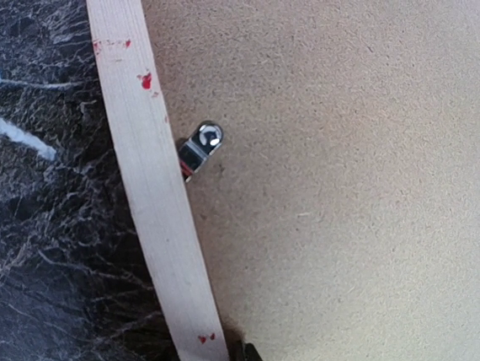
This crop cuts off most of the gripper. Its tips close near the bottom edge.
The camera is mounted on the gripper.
I need to move sideways to line up with the small metal clip seen at column 204, row 142, and the move is 0.2 centimetres to the left.
The remaining forward travel before the fingers are even with the small metal clip seen at column 204, row 142 is 2.3 centimetres.
